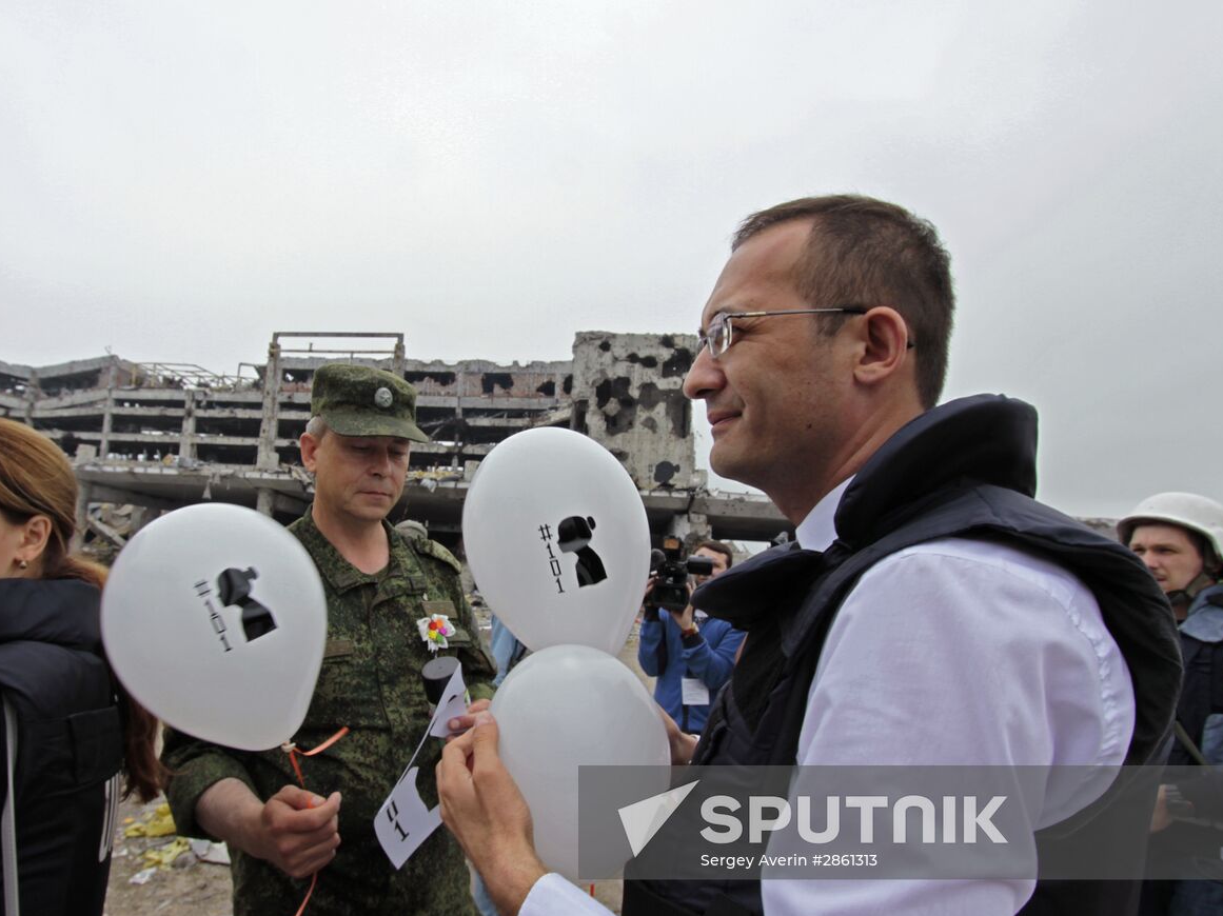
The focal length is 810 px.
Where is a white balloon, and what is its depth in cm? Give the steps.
Position in the image: (216, 624)
Edge pixels: (166, 515), (275, 745)
Size in pixels = √((275 − 166)² + (745 − 515)²) = 255 px
Actual size ≈ 31.6 cm
Distance = focal length × actual size ÷ size in pixels = 810 × 31.6 ÷ 255 = 100.4 cm
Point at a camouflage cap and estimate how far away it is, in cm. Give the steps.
Position in the image: (363, 401)
Edge pixels: (311, 383), (427, 435)
Size in pixels = √((427 − 311)² + (435 − 383)²) = 127 px
Actual size ≈ 21.3 cm
Distance = focal length × actual size ÷ size in pixels = 810 × 21.3 ÷ 127 = 135.9 cm
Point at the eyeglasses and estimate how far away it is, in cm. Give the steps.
Position in the image: (724, 324)
Edge pixels: (699, 335), (865, 307)
Size in pixels = √((865 − 699)² + (335 − 307)²) = 168 px
Actual size ≈ 16.9 cm
Distance = focal length × actual size ÷ size in pixels = 810 × 16.9 ÷ 168 = 81.5 cm
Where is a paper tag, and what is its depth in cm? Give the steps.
Position in the image: (405, 795)
Edge pixels: (393, 868), (459, 670)
Size in pixels = √((459 − 393)² + (868 − 670)²) = 209 px
Actual size ≈ 26.3 cm
Distance = focal length × actual size ÷ size in pixels = 810 × 26.3 ÷ 209 = 101.9 cm
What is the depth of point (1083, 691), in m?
0.576
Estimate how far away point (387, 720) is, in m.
1.246
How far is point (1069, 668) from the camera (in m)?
0.573
